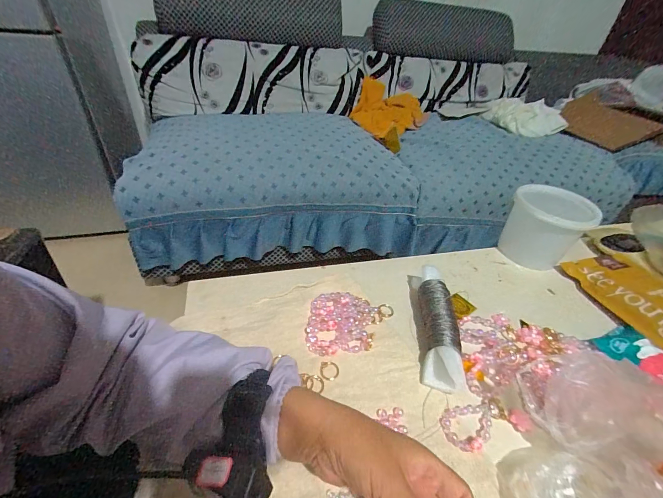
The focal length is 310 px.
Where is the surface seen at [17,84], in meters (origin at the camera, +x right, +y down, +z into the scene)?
(-1.044, -0.547, 1.014)

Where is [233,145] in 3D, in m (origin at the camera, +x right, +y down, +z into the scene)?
(-0.318, -0.336, 0.994)

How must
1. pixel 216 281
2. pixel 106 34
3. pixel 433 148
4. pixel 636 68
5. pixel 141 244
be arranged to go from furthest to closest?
pixel 636 68
pixel 106 34
pixel 433 148
pixel 141 244
pixel 216 281

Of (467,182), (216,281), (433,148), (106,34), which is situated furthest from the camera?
(106,34)

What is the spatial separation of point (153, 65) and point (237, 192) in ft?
2.06

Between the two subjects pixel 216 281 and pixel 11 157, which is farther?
pixel 11 157

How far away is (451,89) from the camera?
5.073 ft

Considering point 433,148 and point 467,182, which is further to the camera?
point 433,148

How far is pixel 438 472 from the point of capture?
242 mm

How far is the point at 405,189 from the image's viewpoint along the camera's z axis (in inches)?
41.39

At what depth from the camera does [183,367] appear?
280 millimetres

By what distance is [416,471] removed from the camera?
23.7 centimetres

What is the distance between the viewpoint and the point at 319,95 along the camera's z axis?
1.36 metres

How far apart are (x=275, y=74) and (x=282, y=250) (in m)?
0.77

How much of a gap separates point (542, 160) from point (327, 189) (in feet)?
2.79

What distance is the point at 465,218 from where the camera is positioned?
3.612 feet

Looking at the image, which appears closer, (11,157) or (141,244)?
(141,244)

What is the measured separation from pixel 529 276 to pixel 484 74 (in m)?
1.49

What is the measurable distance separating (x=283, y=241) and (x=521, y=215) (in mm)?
725

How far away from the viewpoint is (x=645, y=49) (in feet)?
5.51

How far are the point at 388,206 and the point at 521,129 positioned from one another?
755mm

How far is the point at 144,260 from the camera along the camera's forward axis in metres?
0.96

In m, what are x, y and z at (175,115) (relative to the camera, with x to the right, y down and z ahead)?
(-0.614, -0.523, 1.205)
